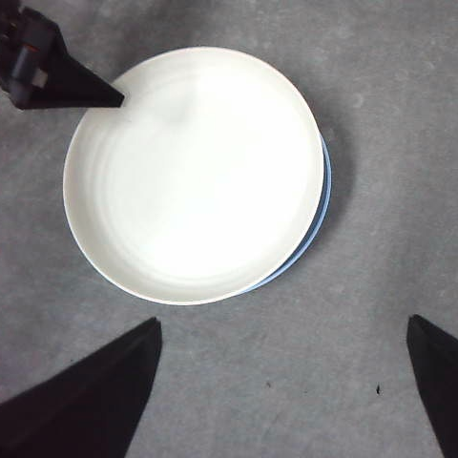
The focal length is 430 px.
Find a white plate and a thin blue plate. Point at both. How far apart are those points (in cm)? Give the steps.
White plate: pixel (196, 176), depth ≈ 37.0 cm
Thin blue plate: pixel (320, 215), depth ≈ 34.6 cm
Offset across the image ≈ 11.0 cm
Depth offset = 37.0 − 34.6 = 2.4 cm
Total distance = √(offset across the image² + depth offset²) = √(11.0² + 2.4²) = 11.3 cm
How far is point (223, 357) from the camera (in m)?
0.338
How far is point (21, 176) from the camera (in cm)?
40.9
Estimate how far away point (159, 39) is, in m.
0.444
